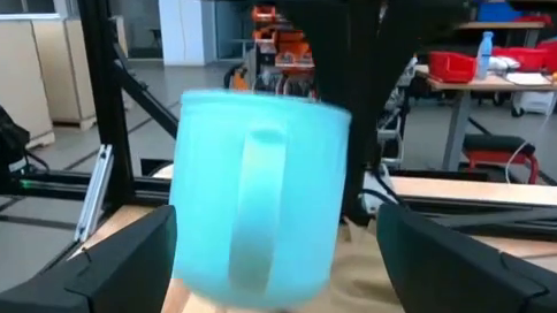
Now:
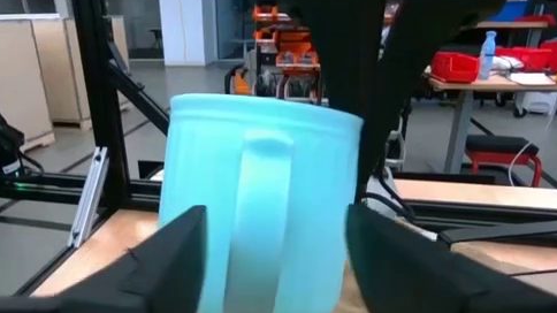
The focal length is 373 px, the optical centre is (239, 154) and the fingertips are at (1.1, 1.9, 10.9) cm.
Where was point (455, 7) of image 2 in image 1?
[435, 16]
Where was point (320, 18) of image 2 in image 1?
[314, 25]
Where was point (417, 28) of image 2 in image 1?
[403, 34]
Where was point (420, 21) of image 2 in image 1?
[406, 28]
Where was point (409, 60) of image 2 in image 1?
[396, 62]
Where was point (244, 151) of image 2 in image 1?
[246, 146]
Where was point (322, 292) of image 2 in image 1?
[313, 269]
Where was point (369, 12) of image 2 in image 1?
[360, 18]
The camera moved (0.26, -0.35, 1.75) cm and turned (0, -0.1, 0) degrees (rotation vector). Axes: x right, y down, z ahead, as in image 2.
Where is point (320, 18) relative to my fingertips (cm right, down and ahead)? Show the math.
Same point in image 1: (314, 25)
Lens distortion: small
Corrected for the turn = (314, 25) rotated by (0, 0.1, 0) degrees = (315, 25)
Parallax in y = 25 - 18 = 7 px, too small to triangulate
Estimated depth ≈ 13.5 cm
Right of the camera = (x - centre x) * depth / focal length = (320 - 239) * 13.5 / 373 = 2.9 cm
Down from the camera = (y - centre y) * depth / focal length = (18 - 154) * 13.5 / 373 = -4.9 cm
Offset = (right, down, depth) - fingertips = (2.9, -4.9, 13.5) - (1.1, 1.9, 10.9) = (1.8, -6.8, 2.6) cm
Is that point where the fingertips would close? no
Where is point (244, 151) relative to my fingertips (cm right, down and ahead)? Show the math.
Same point in image 1: (246, 146)
Lens distortion: small
Corrected for the turn = (246, 146) rotated by (0, 0.1, 0) degrees = (247, 146)
Parallax in y = 146 - 151 = -5 px, too small to triangulate
Estimated depth ≈ 12.7 cm
Right of the camera = (x - centre x) * depth / focal length = (244 - 239) * 12.7 / 373 = 0.2 cm
Down from the camera = (y - centre y) * depth / focal length = (151 - 154) * 12.7 / 373 = -0.1 cm
Offset = (right, down, depth) - fingertips = (0.2, -0.1, 12.7) - (1.1, 1.9, 10.9) = (-0.9, -2.0, 1.8) cm
Is that point where the fingertips would close? no
